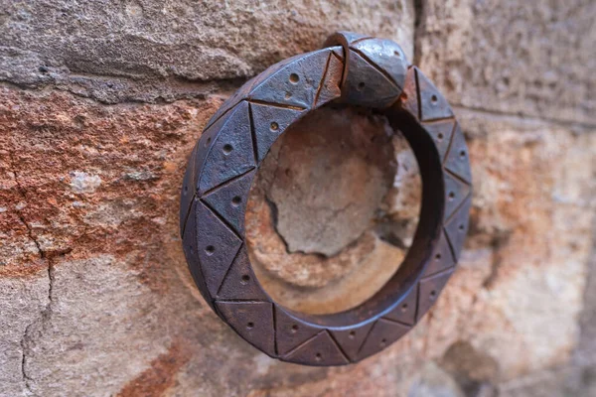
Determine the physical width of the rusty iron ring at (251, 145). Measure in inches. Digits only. 5.7
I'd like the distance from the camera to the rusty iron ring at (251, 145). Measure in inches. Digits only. 9.2
